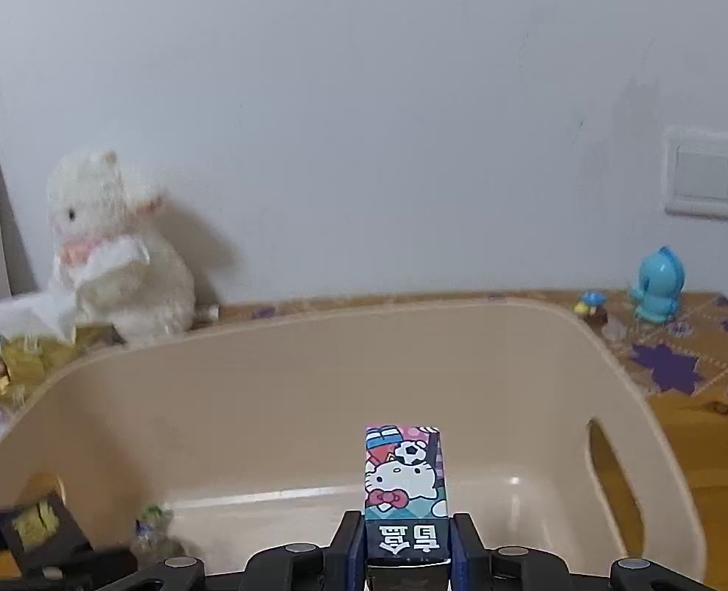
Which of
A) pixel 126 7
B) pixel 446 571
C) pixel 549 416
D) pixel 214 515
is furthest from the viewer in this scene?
pixel 126 7

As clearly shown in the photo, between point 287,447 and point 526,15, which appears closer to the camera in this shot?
point 287,447

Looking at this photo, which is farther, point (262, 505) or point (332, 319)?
point (262, 505)

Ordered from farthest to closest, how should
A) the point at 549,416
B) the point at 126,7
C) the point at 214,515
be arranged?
the point at 126,7 > the point at 214,515 > the point at 549,416

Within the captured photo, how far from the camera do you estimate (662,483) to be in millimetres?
157

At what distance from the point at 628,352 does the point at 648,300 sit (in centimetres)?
7.1

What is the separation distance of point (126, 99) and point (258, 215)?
21.0cm

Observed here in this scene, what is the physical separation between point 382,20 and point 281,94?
4.86 inches

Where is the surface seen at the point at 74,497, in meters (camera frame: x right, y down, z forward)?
(-0.173, 0.109, 0.274)

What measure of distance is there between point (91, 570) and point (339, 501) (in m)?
0.177

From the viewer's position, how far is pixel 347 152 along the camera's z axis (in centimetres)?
54.5

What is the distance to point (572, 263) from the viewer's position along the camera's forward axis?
546 mm

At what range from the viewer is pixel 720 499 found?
26.7 cm

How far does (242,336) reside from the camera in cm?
29.7

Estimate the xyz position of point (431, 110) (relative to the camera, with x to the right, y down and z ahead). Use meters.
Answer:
(0.061, -0.182, 0.511)

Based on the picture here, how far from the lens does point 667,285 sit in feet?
1.474

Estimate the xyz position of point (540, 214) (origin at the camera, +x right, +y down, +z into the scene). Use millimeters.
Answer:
(175, -86, 533)

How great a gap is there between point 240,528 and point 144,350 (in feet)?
0.401

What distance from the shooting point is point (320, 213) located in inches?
22.72

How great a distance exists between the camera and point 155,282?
0.542 metres

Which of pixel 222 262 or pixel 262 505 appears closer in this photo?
pixel 262 505

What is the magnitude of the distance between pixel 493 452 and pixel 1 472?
0.276m

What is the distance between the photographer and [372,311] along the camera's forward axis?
0.944ft
